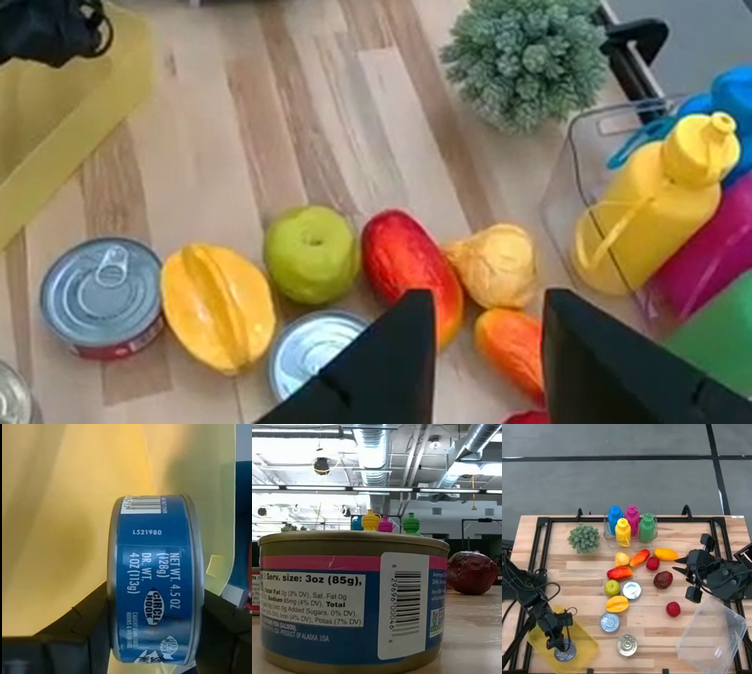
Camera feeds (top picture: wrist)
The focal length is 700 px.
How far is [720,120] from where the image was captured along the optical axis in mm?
445

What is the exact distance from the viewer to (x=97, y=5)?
51.7cm

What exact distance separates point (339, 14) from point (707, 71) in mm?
1680

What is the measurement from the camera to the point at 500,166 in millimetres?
655

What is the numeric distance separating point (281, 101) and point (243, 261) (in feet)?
0.658

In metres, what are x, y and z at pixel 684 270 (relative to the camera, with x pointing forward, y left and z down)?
(0.535, -0.244, 0.046)

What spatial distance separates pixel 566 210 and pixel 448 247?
12.9 centimetres

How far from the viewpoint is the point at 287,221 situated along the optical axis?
1.728 feet

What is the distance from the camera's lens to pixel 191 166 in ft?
2.010

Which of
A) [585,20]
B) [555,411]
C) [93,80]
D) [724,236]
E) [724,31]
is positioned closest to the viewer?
[555,411]

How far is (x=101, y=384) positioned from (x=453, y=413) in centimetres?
25.5

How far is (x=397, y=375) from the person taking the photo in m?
0.075

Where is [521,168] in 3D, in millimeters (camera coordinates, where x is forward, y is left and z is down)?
(656, -139, -42)

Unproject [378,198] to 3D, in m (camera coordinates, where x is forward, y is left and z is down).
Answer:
(0.619, -0.003, -0.013)

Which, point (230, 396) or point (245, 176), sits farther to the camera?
point (245, 176)

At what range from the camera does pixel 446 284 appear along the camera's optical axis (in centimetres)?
52.7

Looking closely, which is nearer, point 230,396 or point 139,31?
point 230,396

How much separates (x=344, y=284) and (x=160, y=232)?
0.164 m

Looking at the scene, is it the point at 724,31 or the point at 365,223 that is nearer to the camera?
the point at 365,223

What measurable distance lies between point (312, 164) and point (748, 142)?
36.0 cm

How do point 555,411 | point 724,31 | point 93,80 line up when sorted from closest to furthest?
1. point 555,411
2. point 93,80
3. point 724,31

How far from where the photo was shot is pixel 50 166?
55.7cm

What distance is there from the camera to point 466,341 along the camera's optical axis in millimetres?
558
